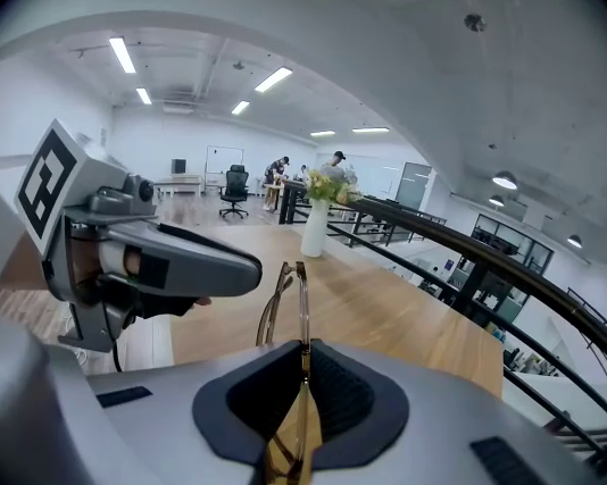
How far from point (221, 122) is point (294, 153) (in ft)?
8.806

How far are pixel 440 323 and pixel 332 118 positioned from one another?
594.8cm

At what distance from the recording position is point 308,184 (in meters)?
0.620

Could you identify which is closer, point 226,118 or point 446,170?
point 446,170

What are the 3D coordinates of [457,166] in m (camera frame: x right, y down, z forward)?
(4.084, -2.117, 3.488)

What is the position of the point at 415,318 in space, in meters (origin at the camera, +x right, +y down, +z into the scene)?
(0.335, 0.223, 0.428)

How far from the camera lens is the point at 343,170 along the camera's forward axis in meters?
0.594

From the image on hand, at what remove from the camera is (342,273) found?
61.5 centimetres

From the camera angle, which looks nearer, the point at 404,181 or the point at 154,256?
the point at 154,256

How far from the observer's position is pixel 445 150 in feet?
9.435

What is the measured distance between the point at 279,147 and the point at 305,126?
1.162 m

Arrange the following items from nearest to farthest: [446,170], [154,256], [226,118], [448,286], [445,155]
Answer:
[154,256], [448,286], [445,155], [446,170], [226,118]

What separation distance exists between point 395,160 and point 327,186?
16.715ft

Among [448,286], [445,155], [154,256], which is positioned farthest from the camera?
[445,155]

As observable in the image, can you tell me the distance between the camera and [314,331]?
13.65 inches

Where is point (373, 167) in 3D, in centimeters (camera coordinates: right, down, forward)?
(209.8, -229.7, 480.5)

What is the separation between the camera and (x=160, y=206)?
12.122 ft

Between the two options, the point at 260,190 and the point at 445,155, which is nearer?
the point at 445,155

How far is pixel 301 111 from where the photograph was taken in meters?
4.560

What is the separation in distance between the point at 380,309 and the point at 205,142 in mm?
6418

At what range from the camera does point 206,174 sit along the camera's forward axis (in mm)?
5001

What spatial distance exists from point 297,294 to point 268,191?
433.4cm

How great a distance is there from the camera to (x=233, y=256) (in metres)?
0.112
